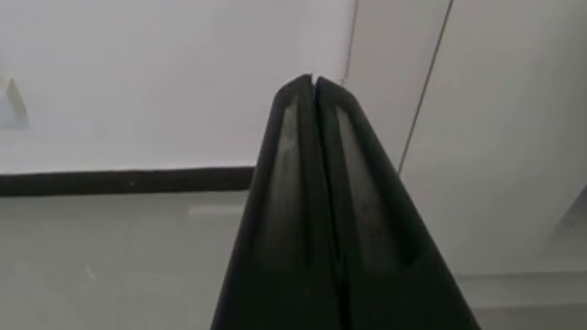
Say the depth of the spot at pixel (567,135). ~0.556 meters.
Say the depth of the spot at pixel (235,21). ~0.705 meters.
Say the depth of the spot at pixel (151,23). ~0.695 meters.
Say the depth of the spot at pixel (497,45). ~0.447 meters.
